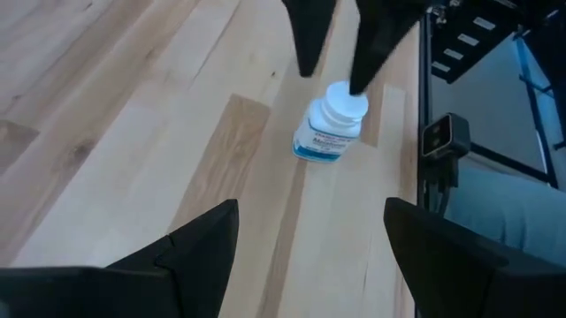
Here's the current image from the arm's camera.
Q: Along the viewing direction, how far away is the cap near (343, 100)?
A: 0.240 m
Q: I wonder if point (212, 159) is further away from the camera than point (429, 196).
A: no
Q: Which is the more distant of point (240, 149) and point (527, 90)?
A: point (527, 90)
